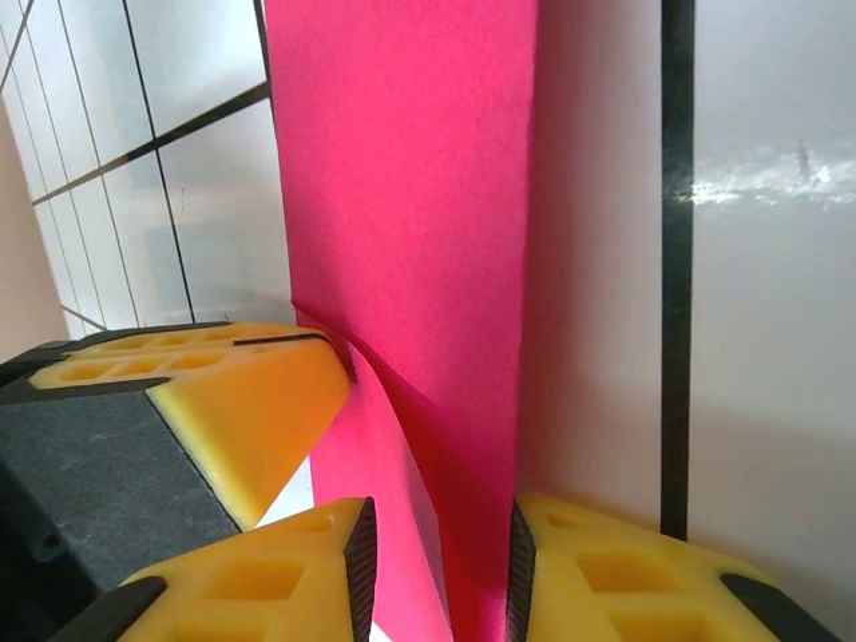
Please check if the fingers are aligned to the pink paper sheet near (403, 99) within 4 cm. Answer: Nope
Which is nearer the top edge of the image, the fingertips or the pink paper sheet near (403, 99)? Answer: The pink paper sheet near (403, 99)
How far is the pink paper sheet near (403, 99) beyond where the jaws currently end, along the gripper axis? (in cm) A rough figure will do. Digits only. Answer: 3
